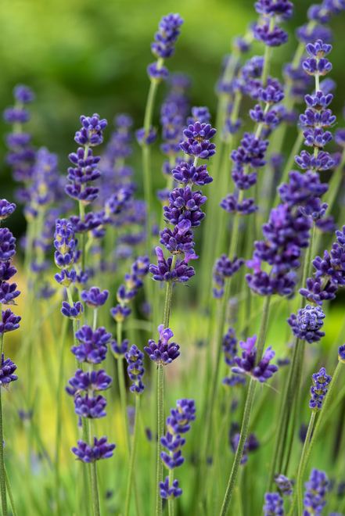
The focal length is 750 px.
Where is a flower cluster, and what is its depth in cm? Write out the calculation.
Position in the image: (176, 442)
Edges: (165, 497), (184, 398)
Size in the image = sqrt((184 - 165)^2 + (497 - 398)^2) = 101 px
Physical size ≈ 3.8 cm
Depth = focal length * physical size / size in the image = 750 * 3.8 / 101 = 28.2 cm
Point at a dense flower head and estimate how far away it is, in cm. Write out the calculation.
Position in the image: (250, 361)
Edges: (239, 346), (271, 376)
Size in the image = sqrt((271 - 239)^2 + (376 - 346)^2) = 44 px
Physical size ≈ 1.6 cm
Depth = focal length * physical size / size in the image = 750 * 1.6 / 44 = 27.3 cm
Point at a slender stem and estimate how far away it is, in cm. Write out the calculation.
Position in the image: (247, 410)
Edges: (225, 514), (269, 295)
Size in the image = sqrt((269 - 225)^2 + (514 - 295)^2) = 223 px
Physical size ≈ 8.4 cm
Depth = focal length * physical size / size in the image = 750 * 8.4 / 223 = 28.3 cm
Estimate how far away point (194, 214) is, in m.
0.277
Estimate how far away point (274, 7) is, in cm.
35.7
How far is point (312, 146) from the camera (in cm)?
30.1
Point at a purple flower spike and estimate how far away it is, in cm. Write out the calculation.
Position in the image: (88, 381)
Edges: (66, 388), (110, 378)
Size in the image = sqrt((110 - 66)^2 + (388 - 378)^2) = 45 px
Physical size ≈ 1.6 cm
Depth = focal length * physical size / size in the image = 750 * 1.6 / 45 = 26.7 cm
